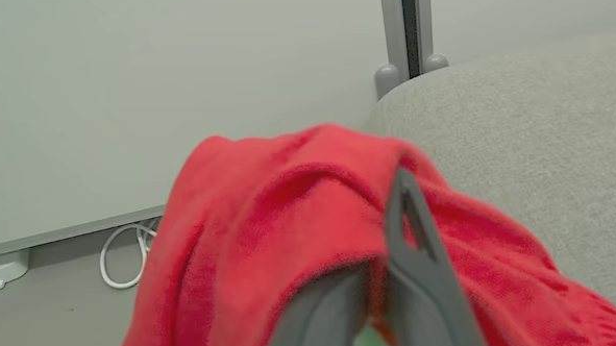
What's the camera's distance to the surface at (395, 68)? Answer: That's 76.6 cm.
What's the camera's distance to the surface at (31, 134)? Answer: That's 77.0 cm.
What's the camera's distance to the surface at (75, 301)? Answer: That's 84.1 cm.
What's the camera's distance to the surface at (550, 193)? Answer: That's 29.6 cm.
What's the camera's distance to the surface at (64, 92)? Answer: That's 74.0 cm.
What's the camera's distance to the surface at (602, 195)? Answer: That's 28.1 cm.
